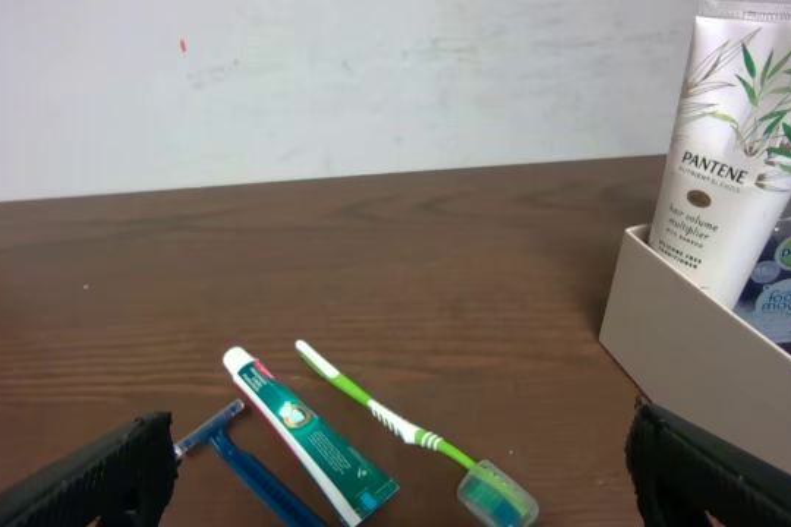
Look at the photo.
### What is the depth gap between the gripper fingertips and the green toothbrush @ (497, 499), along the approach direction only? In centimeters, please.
8.9 cm

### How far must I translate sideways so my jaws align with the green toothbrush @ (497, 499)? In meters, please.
right 0.054 m

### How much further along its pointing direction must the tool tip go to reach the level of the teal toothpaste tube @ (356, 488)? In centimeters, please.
10.1 cm

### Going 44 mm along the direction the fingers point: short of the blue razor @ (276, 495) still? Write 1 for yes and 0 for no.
1

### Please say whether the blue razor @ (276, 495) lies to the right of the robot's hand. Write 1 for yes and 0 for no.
0

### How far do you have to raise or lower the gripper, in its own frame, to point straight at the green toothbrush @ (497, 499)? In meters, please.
down 0.136 m

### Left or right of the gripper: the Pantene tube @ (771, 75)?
right

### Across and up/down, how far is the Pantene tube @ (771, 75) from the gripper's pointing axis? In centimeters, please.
right 15.9 cm and up 5.7 cm

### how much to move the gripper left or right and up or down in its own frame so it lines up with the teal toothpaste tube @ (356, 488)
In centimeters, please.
left 1.7 cm and down 14.3 cm

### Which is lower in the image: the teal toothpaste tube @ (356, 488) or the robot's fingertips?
the teal toothpaste tube @ (356, 488)

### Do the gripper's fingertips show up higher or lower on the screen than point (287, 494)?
higher

